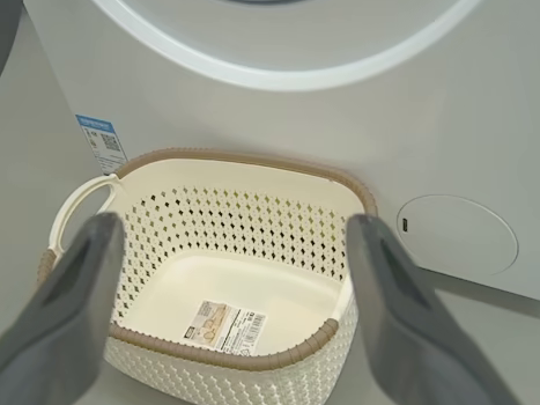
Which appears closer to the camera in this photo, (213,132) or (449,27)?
(449,27)

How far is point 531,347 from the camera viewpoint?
0.57 metres

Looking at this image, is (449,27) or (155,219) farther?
(155,219)

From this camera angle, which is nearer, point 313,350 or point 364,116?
point 313,350

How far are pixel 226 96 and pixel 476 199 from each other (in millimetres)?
257

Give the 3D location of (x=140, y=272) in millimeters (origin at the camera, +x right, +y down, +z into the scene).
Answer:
(-155, 81, 653)

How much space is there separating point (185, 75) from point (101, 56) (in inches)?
4.55

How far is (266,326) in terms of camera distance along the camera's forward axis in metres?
0.61

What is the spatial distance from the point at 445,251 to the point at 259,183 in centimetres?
20.2

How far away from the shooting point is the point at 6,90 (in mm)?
1132

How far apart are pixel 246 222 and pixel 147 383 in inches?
8.24

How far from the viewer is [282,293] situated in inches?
25.27

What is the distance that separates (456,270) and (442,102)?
7.92 inches

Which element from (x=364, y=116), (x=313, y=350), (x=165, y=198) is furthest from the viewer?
(x=165, y=198)

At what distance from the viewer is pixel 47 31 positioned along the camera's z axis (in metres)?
0.63

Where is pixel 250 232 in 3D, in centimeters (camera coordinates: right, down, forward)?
(-2.5, 3.3, 65.5)

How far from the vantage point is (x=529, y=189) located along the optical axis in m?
0.49

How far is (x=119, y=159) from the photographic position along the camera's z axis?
29.16 inches

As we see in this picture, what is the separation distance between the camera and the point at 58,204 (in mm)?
833

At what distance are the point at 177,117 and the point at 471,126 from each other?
30.8 cm

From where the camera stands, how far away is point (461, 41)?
0.43 m

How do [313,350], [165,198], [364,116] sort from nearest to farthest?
[313,350] → [364,116] → [165,198]

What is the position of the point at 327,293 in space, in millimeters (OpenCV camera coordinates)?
(62, 100, 633)
